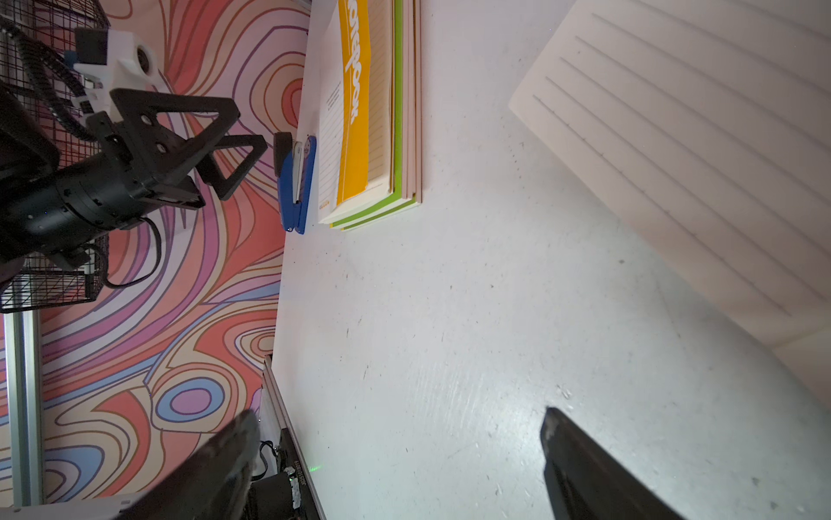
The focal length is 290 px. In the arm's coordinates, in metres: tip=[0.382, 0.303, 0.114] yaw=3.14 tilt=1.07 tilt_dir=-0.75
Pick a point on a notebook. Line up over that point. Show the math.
Notebook: pixel (355, 112)
Going straight down, the gripper lands at: (556, 384)
Gap right in the image ≈ -0.148 m
Gap up in the image ≈ 0.211 m
Image right, in the arm's axes = (cos(yaw), sin(yaw)) = (cos(3.14), sin(3.14)) = (-1.000, 0.002)
Image up, in the arm's axes = (-sin(yaw), cos(yaw)) = (-0.002, -1.000)
Move = gap right · image right + gap up · image up = -0.148 · (-1.000, 0.002) + 0.211 · (-0.002, -1.000) = (0.148, -0.211) m
Goal = tip + move = (0.382, 0.303) + (0.148, -0.211) = (0.530, 0.092) m
Distance to move = √(0.148² + (-0.211)²) = 0.258 m
Lined up before moving (within 0.02 m)? 0.258 ≥ 0.02, so no
